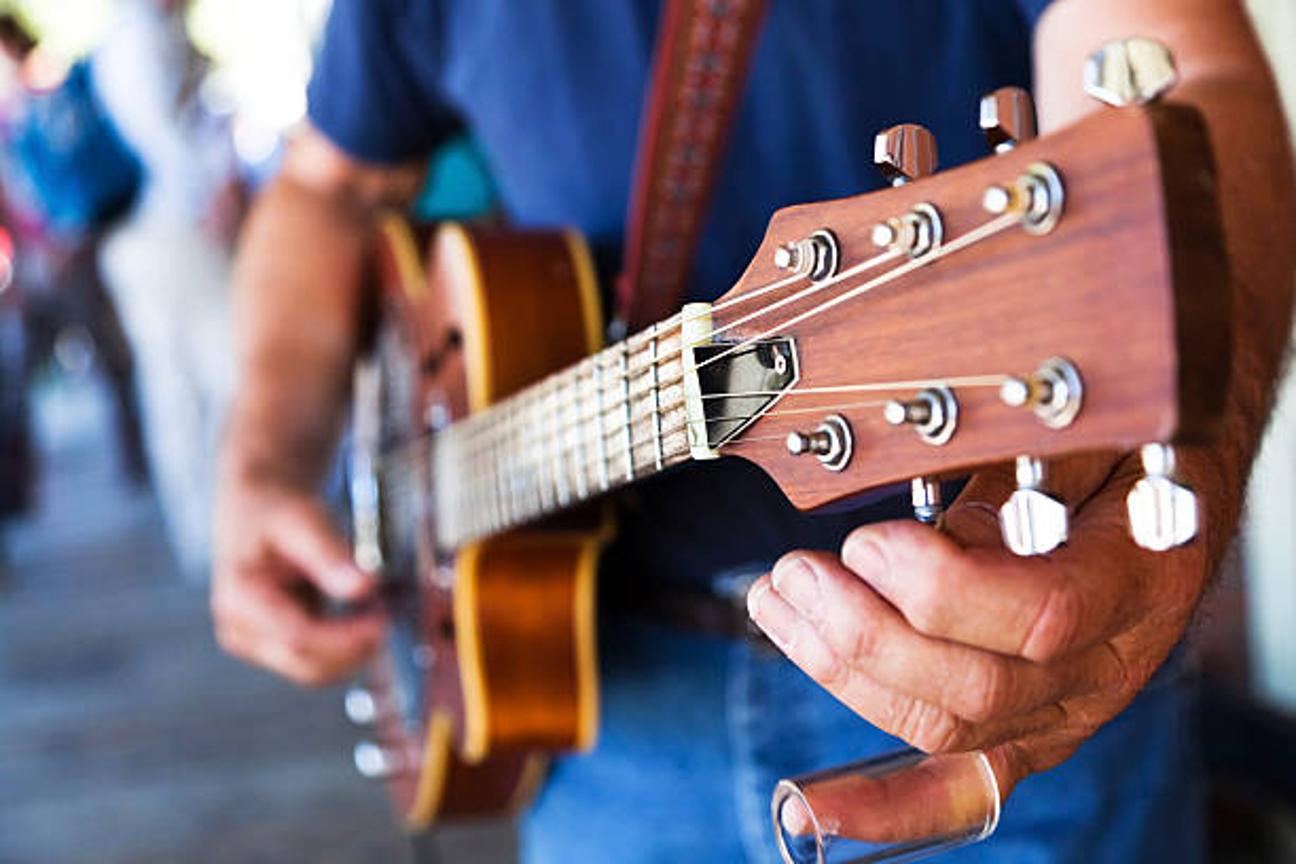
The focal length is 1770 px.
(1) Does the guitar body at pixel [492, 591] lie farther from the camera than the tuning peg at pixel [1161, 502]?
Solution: Yes
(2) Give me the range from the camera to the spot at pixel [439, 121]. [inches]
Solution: 52.0 inches from the camera.
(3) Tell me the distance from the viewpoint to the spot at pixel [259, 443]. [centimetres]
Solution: Somewhere near 134.7 centimetres.
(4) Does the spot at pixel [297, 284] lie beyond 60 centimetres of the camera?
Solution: Yes
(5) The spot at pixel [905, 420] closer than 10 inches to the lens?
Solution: No
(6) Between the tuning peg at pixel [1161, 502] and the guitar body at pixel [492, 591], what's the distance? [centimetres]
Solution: Roughly 55.4 centimetres.
